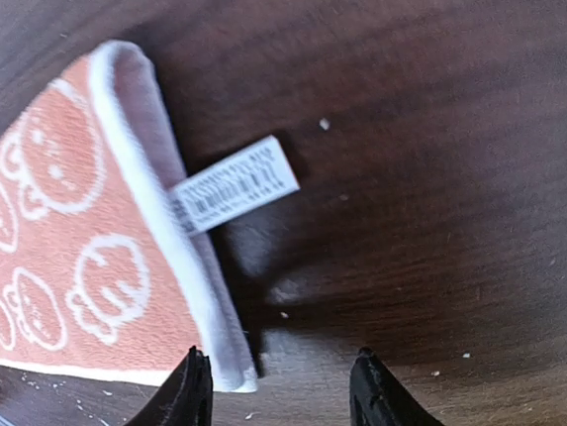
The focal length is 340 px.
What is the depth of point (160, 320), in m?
0.107
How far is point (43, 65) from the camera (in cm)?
11.7
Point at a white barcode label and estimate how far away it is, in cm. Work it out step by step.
Pixel: (254, 177)
Opposite edges: (219, 161), (243, 213)
Size in pixels = sqrt((243 - 219)^2 + (213 - 161)^2) = 57 px
Physical size: about 1.6 cm
Distance = focal length * physical size / size in pixels = 340 * 1.6 / 57 = 9.5 cm
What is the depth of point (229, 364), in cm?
9.9
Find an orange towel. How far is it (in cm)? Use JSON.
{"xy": [81, 279], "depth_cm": 11.8}
